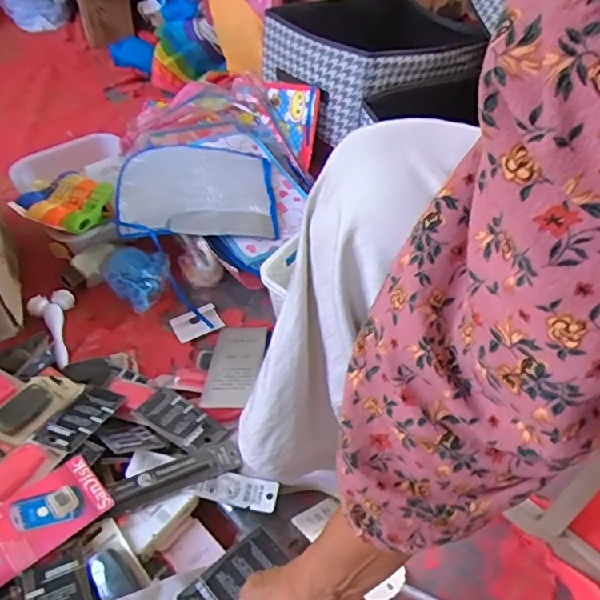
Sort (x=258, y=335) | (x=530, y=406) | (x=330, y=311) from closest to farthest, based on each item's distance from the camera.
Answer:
(x=530, y=406)
(x=330, y=311)
(x=258, y=335)

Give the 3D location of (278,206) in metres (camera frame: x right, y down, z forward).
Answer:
(-0.038, -0.163, 0.949)

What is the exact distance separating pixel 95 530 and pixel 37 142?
3.148ft

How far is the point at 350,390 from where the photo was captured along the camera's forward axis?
1.087 ft

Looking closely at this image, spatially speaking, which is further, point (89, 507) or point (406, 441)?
point (89, 507)

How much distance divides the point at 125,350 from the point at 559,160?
0.73 metres

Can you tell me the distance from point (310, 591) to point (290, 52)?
92.8 cm

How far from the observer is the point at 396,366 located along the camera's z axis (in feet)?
1.00

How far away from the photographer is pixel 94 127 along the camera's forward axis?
125.7 cm

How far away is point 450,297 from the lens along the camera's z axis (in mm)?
298

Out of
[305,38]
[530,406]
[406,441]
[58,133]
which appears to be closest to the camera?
[530,406]

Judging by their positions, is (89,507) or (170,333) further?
(170,333)

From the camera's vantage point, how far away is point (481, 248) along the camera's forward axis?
23.4 cm

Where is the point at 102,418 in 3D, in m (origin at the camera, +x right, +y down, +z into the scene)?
(-0.241, 0.145, 0.665)

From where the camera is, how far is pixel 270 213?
93.1 cm

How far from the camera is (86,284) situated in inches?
34.17

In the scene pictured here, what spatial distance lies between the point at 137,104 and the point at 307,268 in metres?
1.06

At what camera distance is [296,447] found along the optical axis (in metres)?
0.51

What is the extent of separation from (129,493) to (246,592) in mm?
211

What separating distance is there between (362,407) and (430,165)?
147 mm

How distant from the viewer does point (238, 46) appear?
1267mm

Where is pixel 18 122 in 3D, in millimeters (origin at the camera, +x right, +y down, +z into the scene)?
(-599, -377, 1156)

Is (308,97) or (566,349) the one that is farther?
(308,97)
